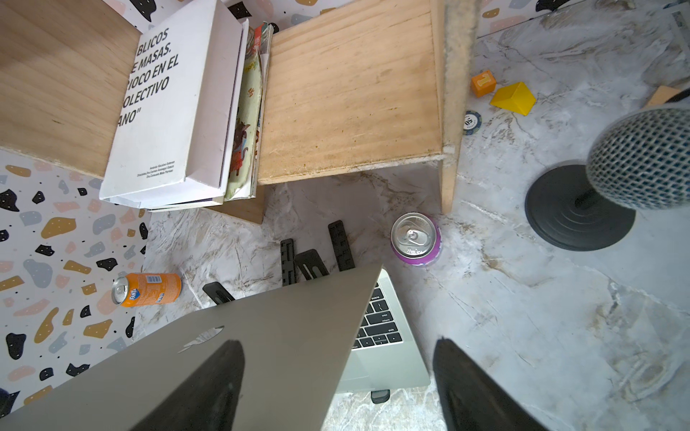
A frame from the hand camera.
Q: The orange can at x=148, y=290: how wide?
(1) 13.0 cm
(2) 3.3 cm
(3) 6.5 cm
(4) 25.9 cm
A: 3
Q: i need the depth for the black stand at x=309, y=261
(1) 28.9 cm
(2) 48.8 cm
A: 1
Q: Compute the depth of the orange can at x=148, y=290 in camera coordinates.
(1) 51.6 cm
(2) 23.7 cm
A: 1
